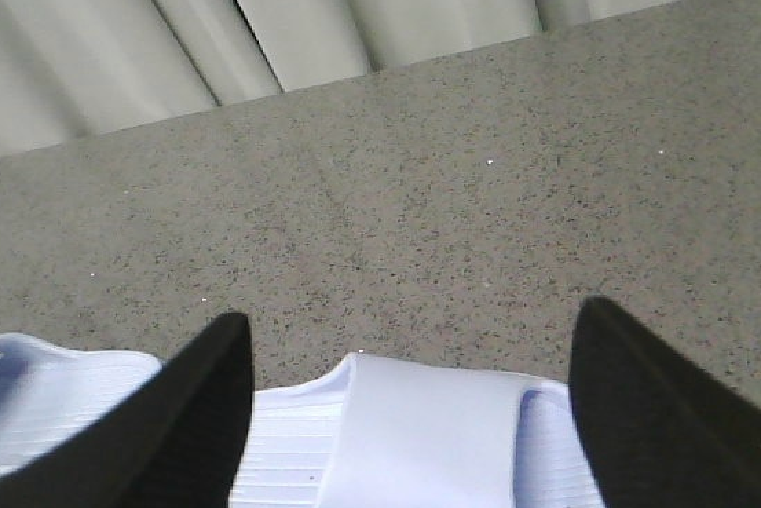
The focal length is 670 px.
<question>Based on this wrist cam shot, is the slipper at x=386, y=435 left of where the TCP is now?
[A] No
[B] Yes</question>
<answer>B</answer>
<question>In the camera's picture, would you move the gripper up or down to point at the slipper at x=386, y=435?
[A] down
[B] up</question>
<answer>A</answer>
<question>Along the viewing direction, how far away is the slipper at x=386, y=435?
[A] 28 cm
[B] 53 cm</question>
<answer>A</answer>
